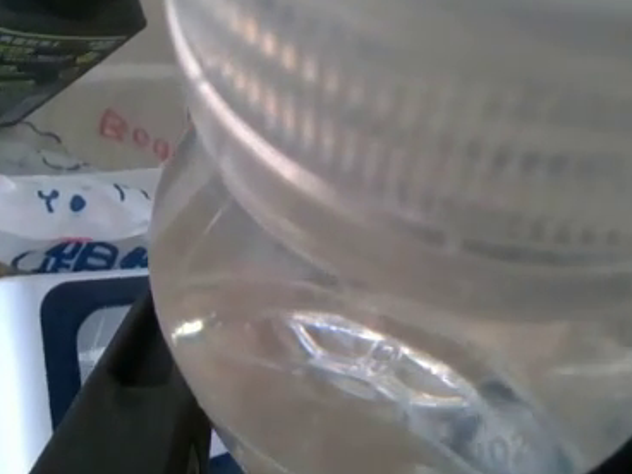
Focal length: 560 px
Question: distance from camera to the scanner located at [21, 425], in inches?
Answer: 7.0in

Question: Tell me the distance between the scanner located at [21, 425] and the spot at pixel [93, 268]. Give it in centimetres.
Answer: 5.6cm

